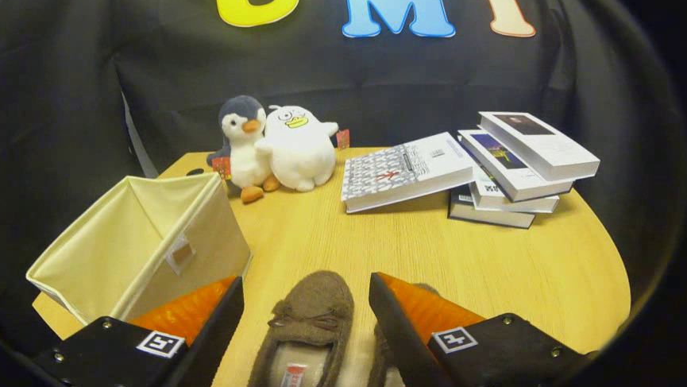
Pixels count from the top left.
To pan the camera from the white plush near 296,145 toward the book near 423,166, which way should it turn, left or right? right
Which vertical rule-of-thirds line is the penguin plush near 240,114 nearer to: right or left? left
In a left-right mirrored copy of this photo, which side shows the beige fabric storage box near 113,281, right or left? right
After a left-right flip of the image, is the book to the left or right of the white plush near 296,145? left
